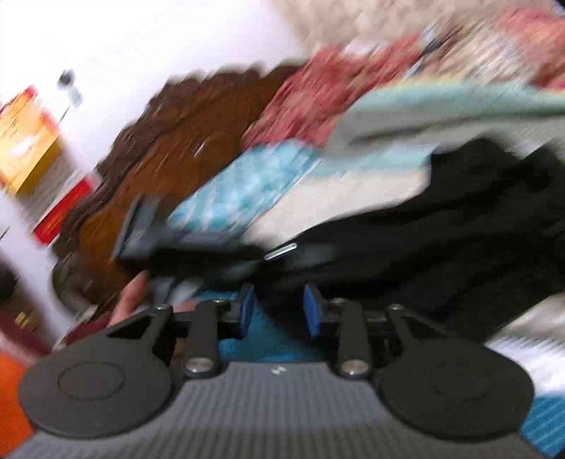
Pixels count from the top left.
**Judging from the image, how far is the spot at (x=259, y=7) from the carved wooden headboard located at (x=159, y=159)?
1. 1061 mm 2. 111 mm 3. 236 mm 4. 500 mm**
1. 1061 mm

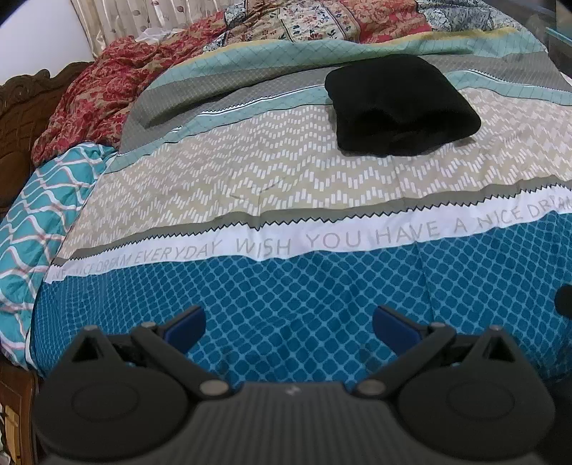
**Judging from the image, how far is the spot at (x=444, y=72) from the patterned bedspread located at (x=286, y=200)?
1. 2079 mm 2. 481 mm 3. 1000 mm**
2. 481 mm

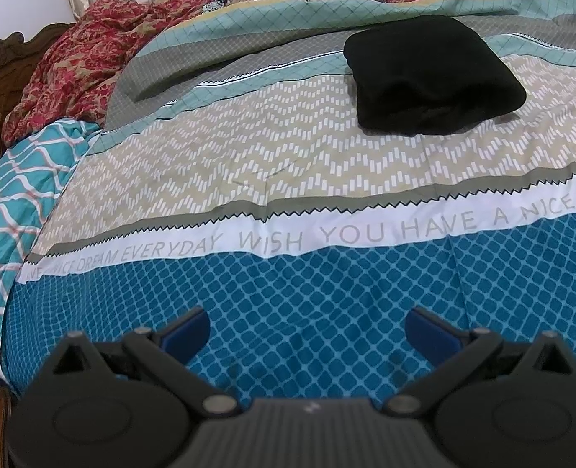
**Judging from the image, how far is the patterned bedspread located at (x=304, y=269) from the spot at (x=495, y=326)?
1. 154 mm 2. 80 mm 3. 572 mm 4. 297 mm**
1. 154 mm

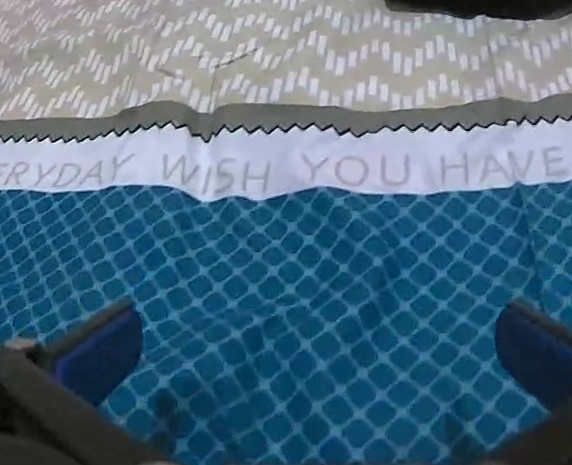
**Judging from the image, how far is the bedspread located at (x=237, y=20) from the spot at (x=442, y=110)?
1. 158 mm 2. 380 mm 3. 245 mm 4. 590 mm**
1. 158 mm

